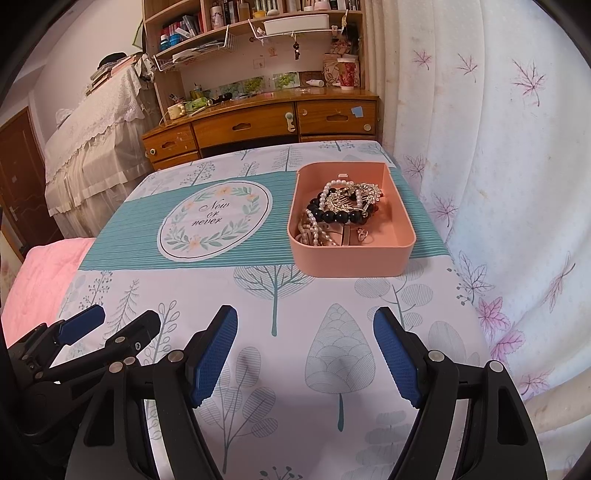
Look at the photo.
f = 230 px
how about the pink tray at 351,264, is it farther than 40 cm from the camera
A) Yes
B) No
B)
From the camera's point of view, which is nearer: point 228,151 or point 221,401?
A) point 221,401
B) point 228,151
A)
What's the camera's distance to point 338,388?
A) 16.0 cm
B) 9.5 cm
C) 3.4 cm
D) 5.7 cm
A)
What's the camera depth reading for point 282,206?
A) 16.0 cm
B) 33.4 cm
B)
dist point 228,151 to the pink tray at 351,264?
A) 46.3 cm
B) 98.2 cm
B)
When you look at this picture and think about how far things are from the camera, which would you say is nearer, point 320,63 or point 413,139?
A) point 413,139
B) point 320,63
A)
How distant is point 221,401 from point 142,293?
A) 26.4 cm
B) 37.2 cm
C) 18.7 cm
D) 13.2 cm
C)
